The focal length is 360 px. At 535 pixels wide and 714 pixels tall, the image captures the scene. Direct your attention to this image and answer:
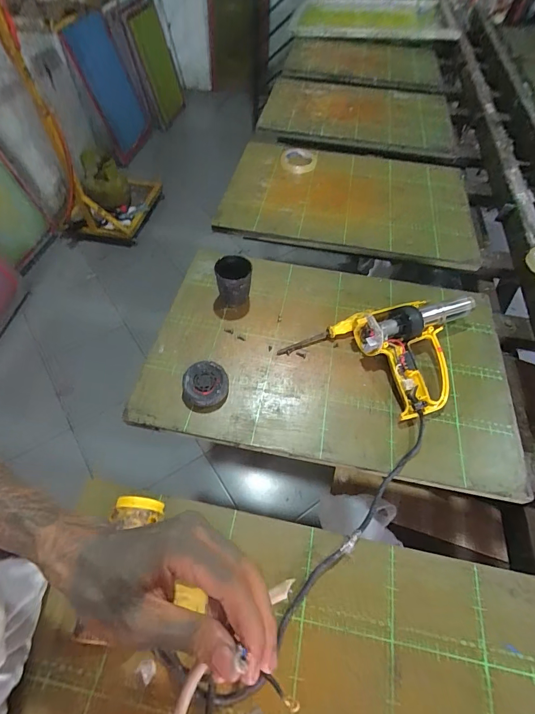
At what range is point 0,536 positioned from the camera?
10.45 inches

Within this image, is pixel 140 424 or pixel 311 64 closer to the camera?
pixel 140 424

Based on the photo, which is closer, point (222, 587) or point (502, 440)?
point (222, 587)

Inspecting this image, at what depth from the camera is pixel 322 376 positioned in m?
0.595

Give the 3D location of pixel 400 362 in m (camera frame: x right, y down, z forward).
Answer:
(0.216, 0.009, 0.582)

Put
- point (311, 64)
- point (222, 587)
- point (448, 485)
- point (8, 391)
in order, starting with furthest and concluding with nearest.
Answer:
point (8, 391) → point (311, 64) → point (448, 485) → point (222, 587)

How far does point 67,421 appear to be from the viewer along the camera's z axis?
1.625 m

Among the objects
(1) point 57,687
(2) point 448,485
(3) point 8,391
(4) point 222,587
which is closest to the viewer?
(4) point 222,587

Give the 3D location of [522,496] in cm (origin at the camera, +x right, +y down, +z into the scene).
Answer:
(35.3, 19.3, 49.8)

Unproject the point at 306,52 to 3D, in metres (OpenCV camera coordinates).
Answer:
(0.149, -1.157, 1.367)

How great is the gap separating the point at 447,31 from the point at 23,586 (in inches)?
101.06

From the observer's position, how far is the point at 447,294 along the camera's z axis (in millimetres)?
691

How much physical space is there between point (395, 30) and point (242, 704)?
2524mm

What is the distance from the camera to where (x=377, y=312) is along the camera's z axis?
641 millimetres

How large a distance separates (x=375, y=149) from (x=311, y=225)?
516mm

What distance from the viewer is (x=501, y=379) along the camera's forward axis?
1.997 ft

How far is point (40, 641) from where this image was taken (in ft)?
1.289

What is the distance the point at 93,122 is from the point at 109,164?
9.85 inches

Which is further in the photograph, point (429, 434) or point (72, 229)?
point (72, 229)

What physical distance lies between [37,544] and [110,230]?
2.031 meters

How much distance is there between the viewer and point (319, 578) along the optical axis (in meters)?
0.430

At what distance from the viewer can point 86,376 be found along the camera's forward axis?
173.8cm

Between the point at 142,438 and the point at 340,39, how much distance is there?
6.379 ft
